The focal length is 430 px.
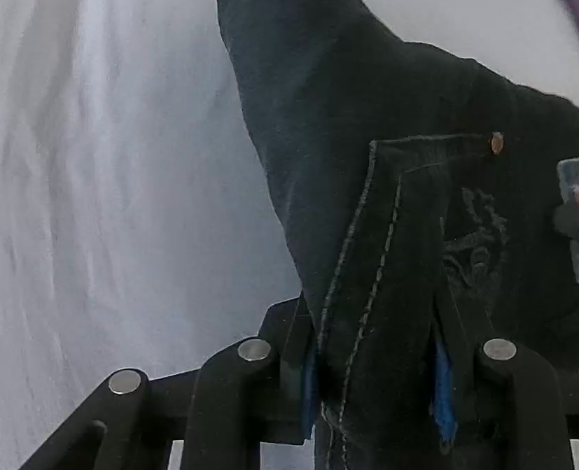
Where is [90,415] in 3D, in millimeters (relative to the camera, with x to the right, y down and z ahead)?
(-38, 34, 70)

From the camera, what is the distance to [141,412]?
0.241 ft

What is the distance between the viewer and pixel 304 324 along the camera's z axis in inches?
3.85

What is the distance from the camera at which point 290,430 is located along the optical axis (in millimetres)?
77

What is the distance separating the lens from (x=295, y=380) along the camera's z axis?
82 mm

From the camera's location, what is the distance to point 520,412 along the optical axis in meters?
0.059

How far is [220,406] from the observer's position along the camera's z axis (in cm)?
7.2

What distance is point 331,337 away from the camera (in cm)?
9.4

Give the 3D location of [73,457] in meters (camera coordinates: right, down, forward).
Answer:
(-0.040, 0.040, 0.062)

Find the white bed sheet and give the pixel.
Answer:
[4,98]

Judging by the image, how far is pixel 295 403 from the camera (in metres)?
0.079
